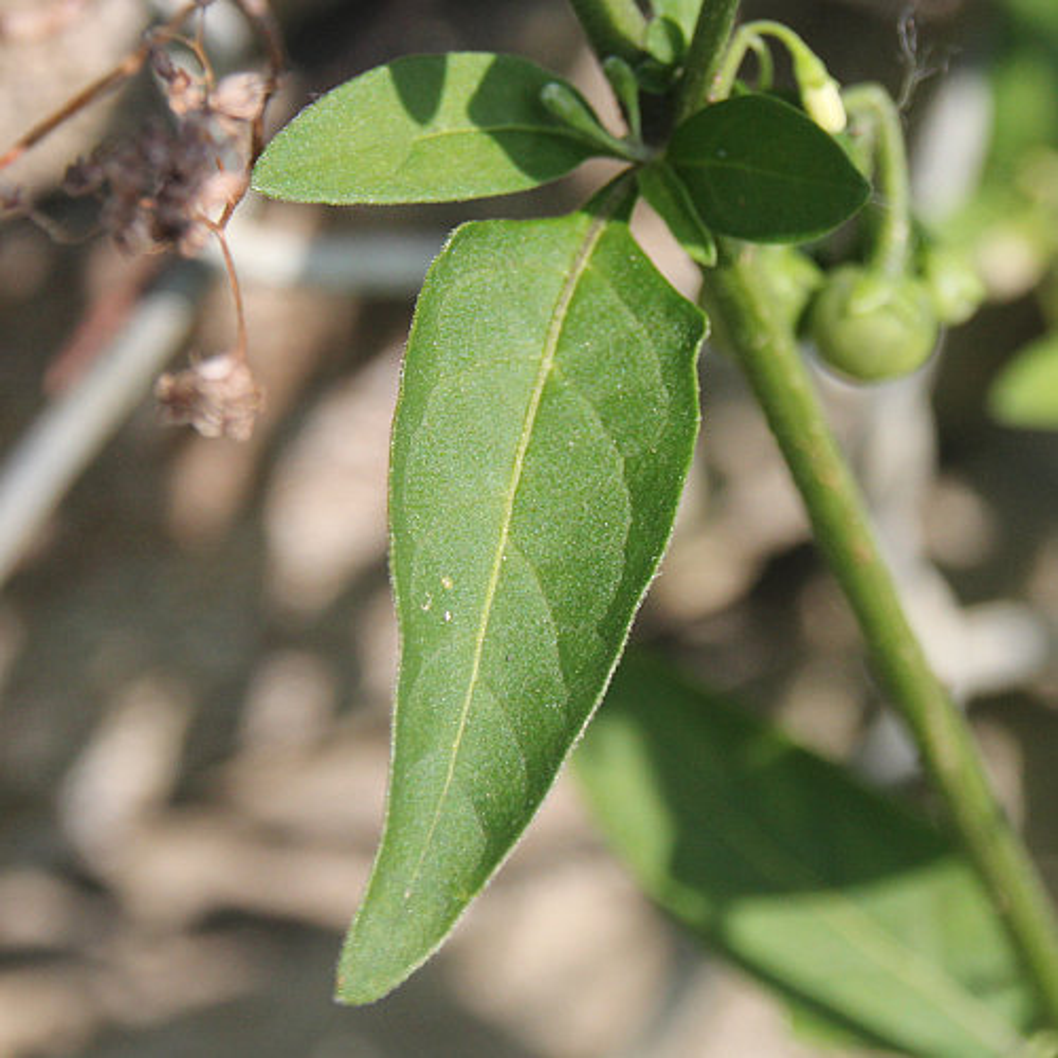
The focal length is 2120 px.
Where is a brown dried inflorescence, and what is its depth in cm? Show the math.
Position in the image: (176, 163)
Edge pixels: (113, 238), (250, 75)
Size in the image = sqrt((250 - 113)**2 + (238 - 75)**2) = 213 px
True size ~ 1.1 cm
Distance = focal length * true size / size in the image = 2120 * 1.1 / 213 = 10.9 cm
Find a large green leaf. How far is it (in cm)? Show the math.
Position in the image: (517, 544)
Edge pixels: (377, 995), (587, 214)
Size in the image = sqrt((587 - 377)**2 + (995 - 214)**2) = 809 px
True size ~ 3.6 cm
Distance = focal length * true size / size in the image = 2120 * 3.6 / 809 = 9.4 cm
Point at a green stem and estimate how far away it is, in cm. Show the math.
Position in the image: (887, 176)
Edge pixels: (874, 85), (900, 274)
Size in the image = sqrt((900 - 874)**2 + (274 - 85)**2) = 191 px
True size ~ 1.0 cm
Distance = focal length * true size / size in the image = 2120 * 1.0 / 191 = 11.1 cm
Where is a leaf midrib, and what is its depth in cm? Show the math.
Position in the image: (506, 525)
Edge pixels: (411, 894), (595, 221)
Size in the image = sqrt((595 - 411)**2 + (894 - 221)**2) = 698 px
True size ~ 3.2 cm
Distance = focal length * true size / size in the image = 2120 * 3.2 / 698 = 9.7 cm
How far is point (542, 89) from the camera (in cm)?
10.2
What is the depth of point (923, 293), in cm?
12.1
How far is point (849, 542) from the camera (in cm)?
11.1
